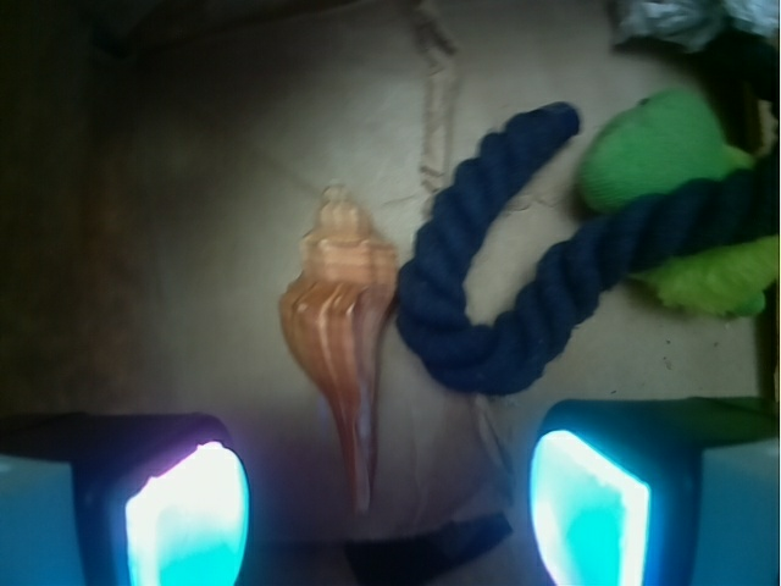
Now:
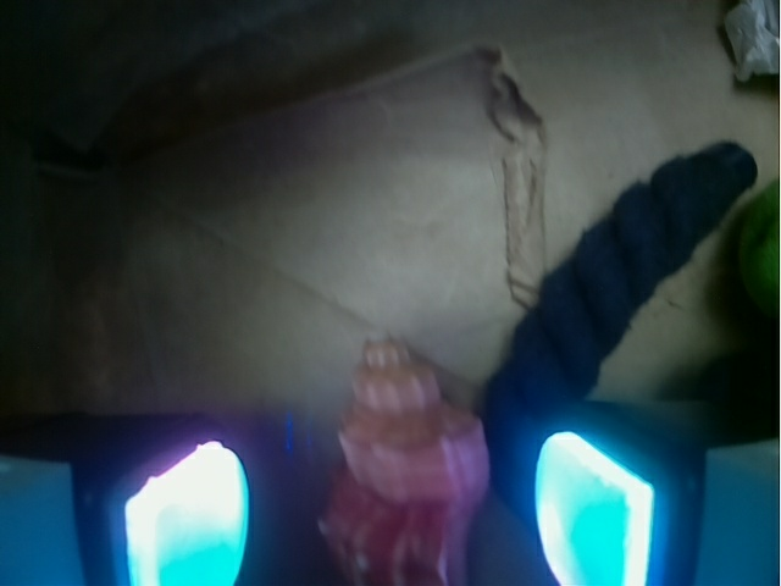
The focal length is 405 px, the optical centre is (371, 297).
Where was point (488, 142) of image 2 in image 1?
[419, 69]
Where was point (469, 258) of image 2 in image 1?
[396, 150]
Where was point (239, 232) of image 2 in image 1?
[227, 117]
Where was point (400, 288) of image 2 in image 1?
[344, 168]
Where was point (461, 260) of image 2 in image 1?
[390, 152]
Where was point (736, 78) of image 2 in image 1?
[614, 42]
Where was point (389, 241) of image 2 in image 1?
[340, 133]
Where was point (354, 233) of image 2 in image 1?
[314, 125]
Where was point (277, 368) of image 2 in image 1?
[246, 220]
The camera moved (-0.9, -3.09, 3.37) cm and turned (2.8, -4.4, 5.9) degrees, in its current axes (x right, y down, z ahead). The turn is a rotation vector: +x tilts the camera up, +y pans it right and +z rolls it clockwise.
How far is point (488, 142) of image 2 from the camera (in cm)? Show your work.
Match in image 1: (419, 69)
Lens distortion: small
With the camera's turn undone = (419, 69) rotated by (-2.8, 4.4, -5.9) degrees = (427, 87)
Disparity in x = 427 - 488 = -61 px
Pixels from centre = 427 - 371 = 56 px
Depth = (focal length * move right - pixels from centre * move ahead) / disparity = (405 * (-0.9) - 56 * 3.37) / (-61) = (-364.5 - 188.72) / (-61) = -553.22 / (-61) = 9.1 cm
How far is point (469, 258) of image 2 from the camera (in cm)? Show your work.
Match in image 1: (396, 150)
Lens distortion: small
With the camera's turn undone = (396, 150) rotated by (-2.8, 4.4, -5.9) degrees = (413, 168)
Disparity in y = 168 - 258 = -90 px
Pixels from centre = 168 - 297 = -129 px
Depth = (focal length * move down - pixels from centre * move ahead) / disparity = (405 * (-3.09) - (-129) * 3.37) / (-90) = (-1251.45 - (-434.73)) / (-90) = -816.72 / (-90) = 9.1 cm
